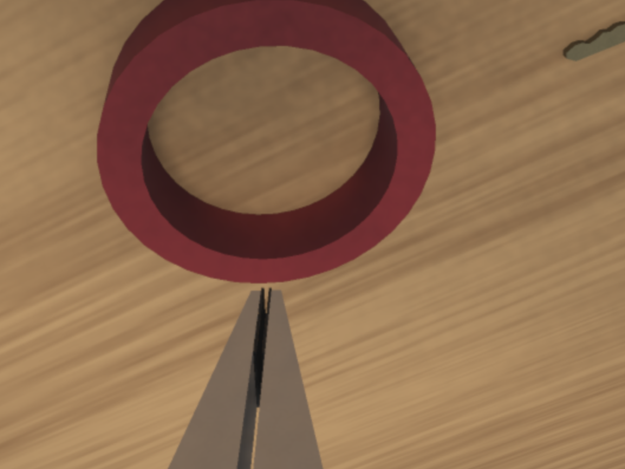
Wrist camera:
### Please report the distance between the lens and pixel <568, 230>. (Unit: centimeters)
25cm.

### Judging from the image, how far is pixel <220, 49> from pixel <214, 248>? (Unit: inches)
3in.

